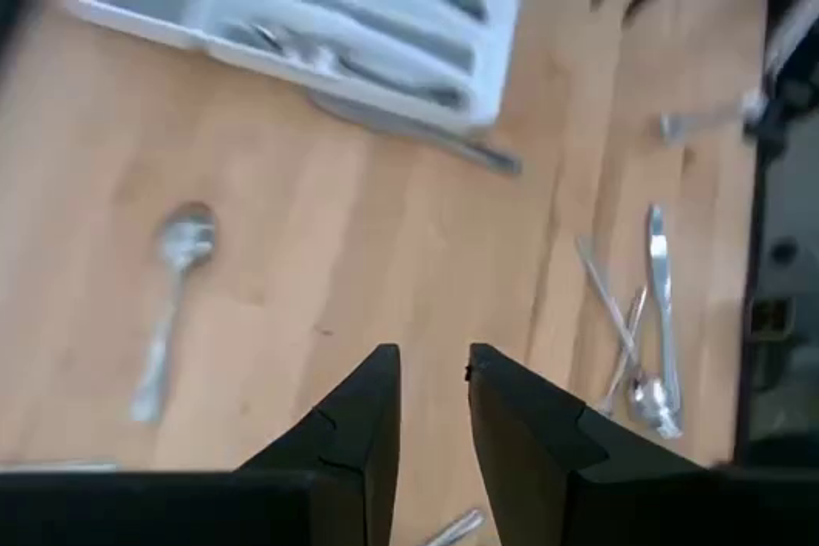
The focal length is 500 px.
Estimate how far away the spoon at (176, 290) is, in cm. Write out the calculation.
Actual size ~ 17.7 cm
Edges: (151, 422), (194, 203)
Size in the image = sqrt((194 - 151)**2 + (422 - 203)**2) = 223 px
Distance = focal length * actual size / size in the image = 500 * 17.7 / 223 = 39.7 cm
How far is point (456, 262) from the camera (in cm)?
45.9
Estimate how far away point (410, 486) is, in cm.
41.4
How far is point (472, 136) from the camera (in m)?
0.48
